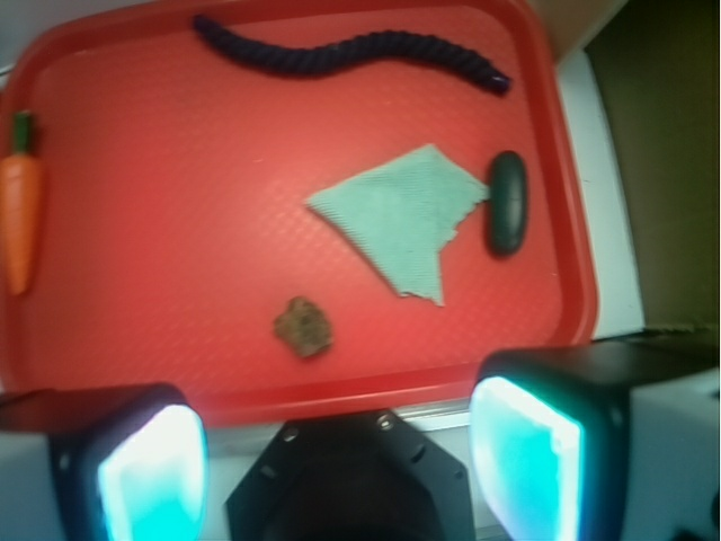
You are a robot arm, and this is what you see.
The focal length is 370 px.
What's the camera's distance to pixel (455, 328)? -> 249 millimeters.
I want to know how far pixel (383, 60) is from the camera. -> 268 millimeters.
How far off is pixel (263, 149) from whoever took this picture? -> 257 millimeters.
